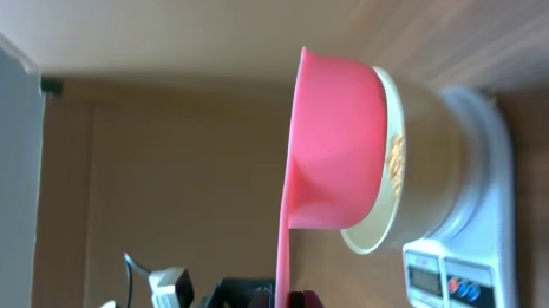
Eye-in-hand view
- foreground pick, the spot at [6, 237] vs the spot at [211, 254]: spot at [211, 254]
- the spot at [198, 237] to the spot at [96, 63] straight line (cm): 54.7
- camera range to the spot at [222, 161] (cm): 112.3
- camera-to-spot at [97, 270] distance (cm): 107.7
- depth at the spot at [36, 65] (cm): 106.8
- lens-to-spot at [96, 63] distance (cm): 103.0
